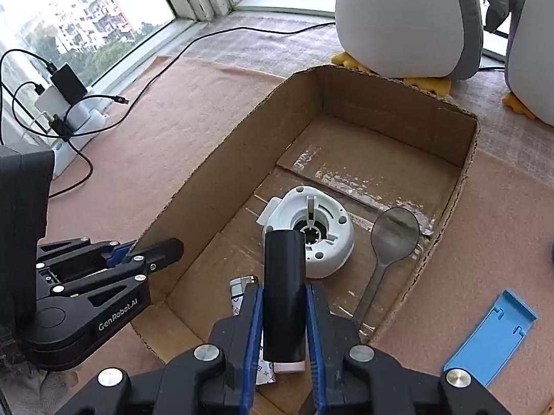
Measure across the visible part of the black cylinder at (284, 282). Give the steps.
Actual size ≈ 5.2 cm
Edges: (284, 230), (284, 362)
Size in pixels = 362 - 230 = 132 px
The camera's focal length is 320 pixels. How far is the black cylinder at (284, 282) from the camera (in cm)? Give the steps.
Distance = focal length · actual size / size in pixels = 320 · 5.2 / 132 = 12.6 cm
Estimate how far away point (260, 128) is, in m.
0.263
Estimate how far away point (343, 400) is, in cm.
6.6
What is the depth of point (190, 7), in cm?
52.3
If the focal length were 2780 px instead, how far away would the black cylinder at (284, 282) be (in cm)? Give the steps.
Distance = focal length · actual size / size in pixels = 2780 · 5.2 / 132 = 109.5 cm
